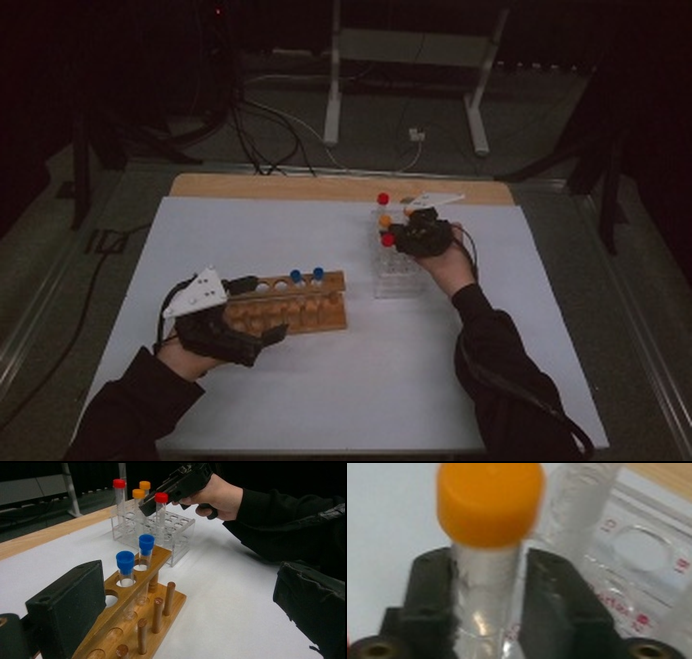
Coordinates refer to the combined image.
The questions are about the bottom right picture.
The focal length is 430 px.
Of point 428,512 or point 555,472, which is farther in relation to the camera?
point 555,472

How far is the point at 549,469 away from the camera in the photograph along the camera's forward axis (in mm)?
258

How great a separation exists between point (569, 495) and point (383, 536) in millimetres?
123

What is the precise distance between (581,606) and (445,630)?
0.025 m

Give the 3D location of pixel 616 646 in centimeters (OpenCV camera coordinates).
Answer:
(1.6, 1.4, 7.6)

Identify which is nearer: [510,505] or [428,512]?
[510,505]

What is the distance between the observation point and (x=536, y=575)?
9.4 cm

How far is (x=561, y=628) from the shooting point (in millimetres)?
78

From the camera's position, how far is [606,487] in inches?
5.08

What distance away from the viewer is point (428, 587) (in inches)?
3.19

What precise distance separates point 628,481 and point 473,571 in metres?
0.190

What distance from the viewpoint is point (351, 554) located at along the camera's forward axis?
21.2 centimetres

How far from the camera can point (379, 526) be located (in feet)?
0.733

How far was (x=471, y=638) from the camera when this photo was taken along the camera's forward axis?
0.334 ft

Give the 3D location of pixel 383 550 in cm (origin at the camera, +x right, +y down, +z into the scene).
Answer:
(-7.1, -0.6, 21.5)

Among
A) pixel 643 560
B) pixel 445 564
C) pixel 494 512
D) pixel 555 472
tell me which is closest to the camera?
pixel 494 512

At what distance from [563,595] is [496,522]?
24 millimetres
